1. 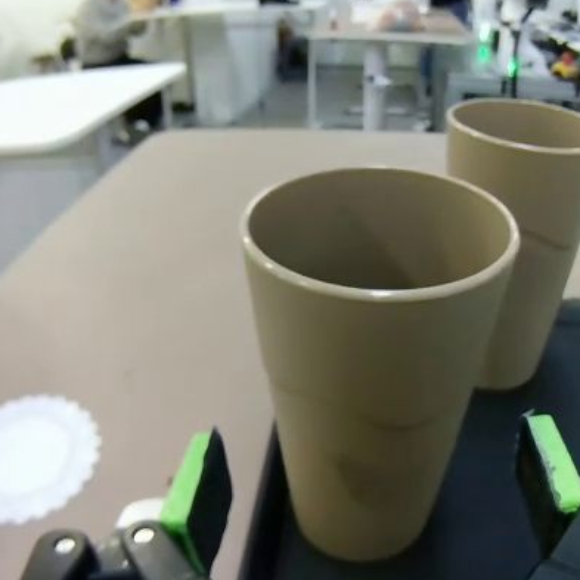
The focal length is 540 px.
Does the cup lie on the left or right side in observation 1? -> Right.
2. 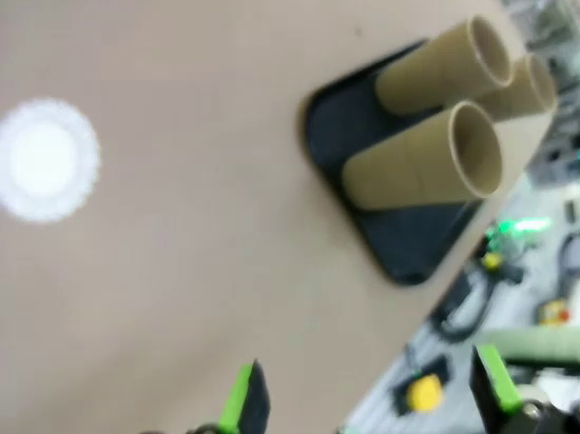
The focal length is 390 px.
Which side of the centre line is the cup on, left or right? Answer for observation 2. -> Right.
